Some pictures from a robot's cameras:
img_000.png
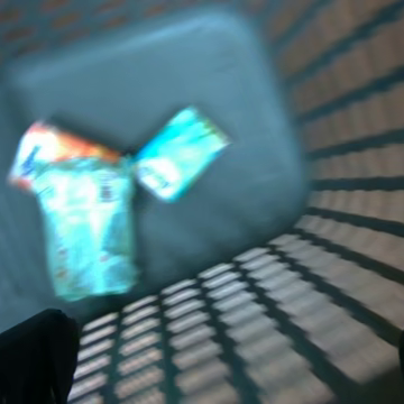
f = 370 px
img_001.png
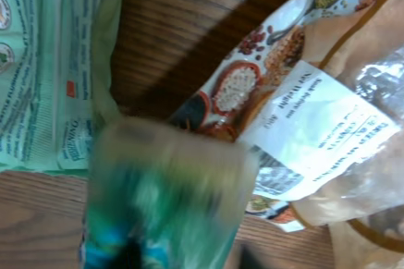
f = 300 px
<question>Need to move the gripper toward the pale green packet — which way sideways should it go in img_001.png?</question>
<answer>left</answer>
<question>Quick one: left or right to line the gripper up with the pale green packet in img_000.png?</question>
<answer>left</answer>
